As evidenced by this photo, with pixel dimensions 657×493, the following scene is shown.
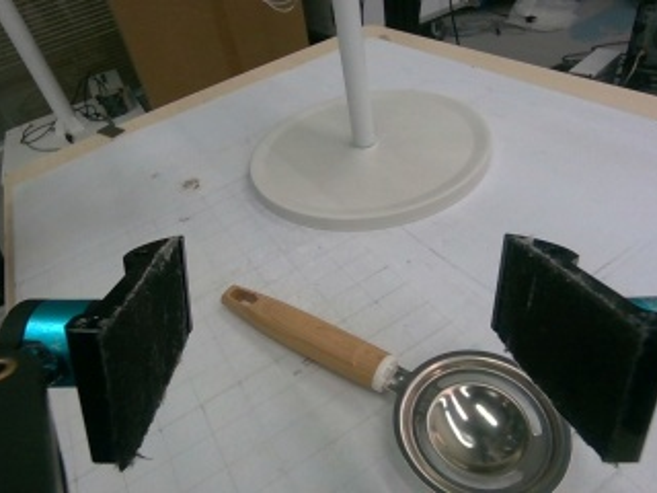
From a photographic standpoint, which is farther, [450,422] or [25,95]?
[25,95]

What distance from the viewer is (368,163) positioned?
1.223 ft

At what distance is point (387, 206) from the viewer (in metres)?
0.33

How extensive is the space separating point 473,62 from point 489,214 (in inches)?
11.48

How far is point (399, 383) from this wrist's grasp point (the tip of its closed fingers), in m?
0.13

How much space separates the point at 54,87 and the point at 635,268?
2.33 metres

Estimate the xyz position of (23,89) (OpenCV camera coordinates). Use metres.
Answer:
(-1.854, -0.957, 2.557)

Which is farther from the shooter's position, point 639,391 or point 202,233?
point 202,233

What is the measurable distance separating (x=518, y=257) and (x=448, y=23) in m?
2.64

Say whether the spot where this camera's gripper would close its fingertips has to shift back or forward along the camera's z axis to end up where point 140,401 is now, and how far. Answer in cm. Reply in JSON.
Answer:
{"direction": "back", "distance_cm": 3.8}

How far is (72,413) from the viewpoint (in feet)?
0.81

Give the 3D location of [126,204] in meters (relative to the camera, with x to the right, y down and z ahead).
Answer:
(-0.193, -0.040, 0.411)

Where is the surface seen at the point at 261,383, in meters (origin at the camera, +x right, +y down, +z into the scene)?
(-0.037, 0.076, 0.245)

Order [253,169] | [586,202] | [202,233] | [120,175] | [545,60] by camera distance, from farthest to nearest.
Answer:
[545,60], [120,175], [253,169], [202,233], [586,202]

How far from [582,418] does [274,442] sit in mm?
170

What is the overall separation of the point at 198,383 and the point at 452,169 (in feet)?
0.78

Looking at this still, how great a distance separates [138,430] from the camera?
2.88 inches

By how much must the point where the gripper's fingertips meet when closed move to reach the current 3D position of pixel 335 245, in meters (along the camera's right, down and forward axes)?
(0.004, -0.009, 0.206)

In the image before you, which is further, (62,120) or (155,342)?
(62,120)

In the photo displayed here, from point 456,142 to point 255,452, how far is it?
281mm

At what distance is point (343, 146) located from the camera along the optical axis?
398mm

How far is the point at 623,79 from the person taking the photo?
1.47 meters

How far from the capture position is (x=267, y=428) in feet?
0.74

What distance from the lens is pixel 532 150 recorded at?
1.203 ft

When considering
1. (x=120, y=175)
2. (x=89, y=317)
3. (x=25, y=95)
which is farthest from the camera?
(x=25, y=95)

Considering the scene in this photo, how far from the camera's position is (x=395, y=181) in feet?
1.14

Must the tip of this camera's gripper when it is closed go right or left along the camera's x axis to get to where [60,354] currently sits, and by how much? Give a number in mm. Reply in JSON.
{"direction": "left", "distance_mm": 43}
